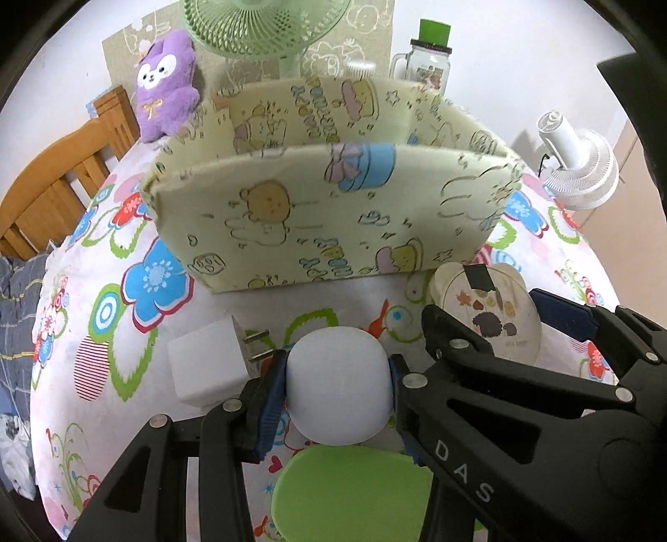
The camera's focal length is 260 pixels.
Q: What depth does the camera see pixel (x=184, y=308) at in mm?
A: 161 millimeters
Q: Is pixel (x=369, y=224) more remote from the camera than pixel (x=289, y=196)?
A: yes
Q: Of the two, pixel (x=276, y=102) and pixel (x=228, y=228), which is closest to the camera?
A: pixel (x=228, y=228)
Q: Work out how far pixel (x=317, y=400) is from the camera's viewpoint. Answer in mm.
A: 95 millimeters
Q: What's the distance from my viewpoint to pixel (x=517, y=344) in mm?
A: 112 millimeters
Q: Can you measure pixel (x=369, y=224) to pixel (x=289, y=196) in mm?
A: 42 millimeters
